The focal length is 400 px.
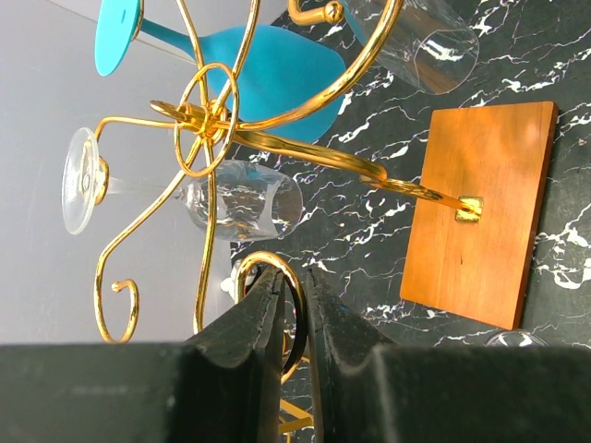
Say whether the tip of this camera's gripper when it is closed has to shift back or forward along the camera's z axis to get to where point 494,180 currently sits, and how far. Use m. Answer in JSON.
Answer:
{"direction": "forward", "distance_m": 0.235}

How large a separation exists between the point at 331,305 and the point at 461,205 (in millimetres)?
328

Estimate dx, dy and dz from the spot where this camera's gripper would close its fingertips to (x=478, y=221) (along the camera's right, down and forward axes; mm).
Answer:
(181, -20, 240)

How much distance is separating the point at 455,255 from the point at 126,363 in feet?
1.347

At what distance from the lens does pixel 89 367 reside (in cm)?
3.3

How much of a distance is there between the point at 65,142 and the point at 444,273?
55.5 cm

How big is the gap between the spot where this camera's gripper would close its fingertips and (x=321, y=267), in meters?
0.413

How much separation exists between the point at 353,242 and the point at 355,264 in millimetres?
29

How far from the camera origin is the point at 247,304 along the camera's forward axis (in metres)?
0.103

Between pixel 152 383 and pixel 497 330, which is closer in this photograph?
pixel 152 383

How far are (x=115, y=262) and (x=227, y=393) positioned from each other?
60.2 cm

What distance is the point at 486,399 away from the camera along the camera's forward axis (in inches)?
1.21

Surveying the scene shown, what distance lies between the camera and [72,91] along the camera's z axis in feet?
2.036

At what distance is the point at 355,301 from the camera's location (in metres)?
0.509

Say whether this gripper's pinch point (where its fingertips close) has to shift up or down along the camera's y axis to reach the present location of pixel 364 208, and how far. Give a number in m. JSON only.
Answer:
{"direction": "up", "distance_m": 0.036}

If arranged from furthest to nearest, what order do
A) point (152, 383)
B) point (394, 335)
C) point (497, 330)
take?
point (394, 335)
point (497, 330)
point (152, 383)

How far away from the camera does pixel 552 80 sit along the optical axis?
0.376m

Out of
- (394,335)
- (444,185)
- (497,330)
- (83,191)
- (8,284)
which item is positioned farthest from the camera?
(8,284)

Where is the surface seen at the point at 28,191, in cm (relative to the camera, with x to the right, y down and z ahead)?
(-36.1, -4.1, 54.1)

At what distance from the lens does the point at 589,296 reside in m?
0.333

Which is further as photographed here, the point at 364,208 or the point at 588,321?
the point at 364,208

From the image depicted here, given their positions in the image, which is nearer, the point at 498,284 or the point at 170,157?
the point at 498,284

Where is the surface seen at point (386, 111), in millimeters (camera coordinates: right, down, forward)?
(117, -142, 513)

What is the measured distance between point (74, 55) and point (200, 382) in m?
0.743

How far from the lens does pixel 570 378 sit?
0.032 metres

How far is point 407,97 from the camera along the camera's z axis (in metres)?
0.492

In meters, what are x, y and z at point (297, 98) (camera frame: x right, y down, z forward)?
(0.002, -0.099, 0.323)
